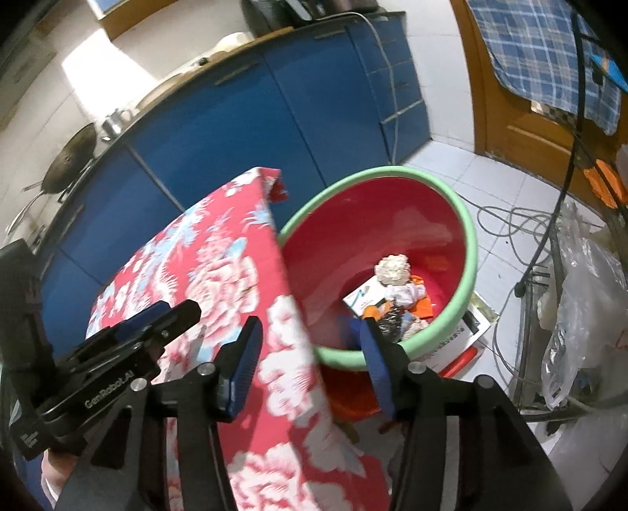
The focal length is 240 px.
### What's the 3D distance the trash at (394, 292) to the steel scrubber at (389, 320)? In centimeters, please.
The Euclidean distance from the trash at (394, 292) to the steel scrubber at (389, 320) measures 5.2 centimeters.

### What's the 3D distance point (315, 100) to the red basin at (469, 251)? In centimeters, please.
The Euclidean distance from point (315, 100) to the red basin at (469, 251) measures 76.5 centimeters.

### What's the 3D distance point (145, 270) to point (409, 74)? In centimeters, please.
The Euclidean distance from point (145, 270) to point (409, 74) measures 130.6 centimeters.

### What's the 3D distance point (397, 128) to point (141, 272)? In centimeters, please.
The Euclidean distance from point (397, 128) to point (141, 272) measures 114.1 centimeters.

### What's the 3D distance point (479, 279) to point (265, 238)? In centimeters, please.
The Euclidean distance from point (479, 279) to point (265, 238) measures 71.9 centimeters.

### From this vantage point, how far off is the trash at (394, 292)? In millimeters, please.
Relative to the camera, the trash at (394, 292) sits at a depth of 399 millimeters.

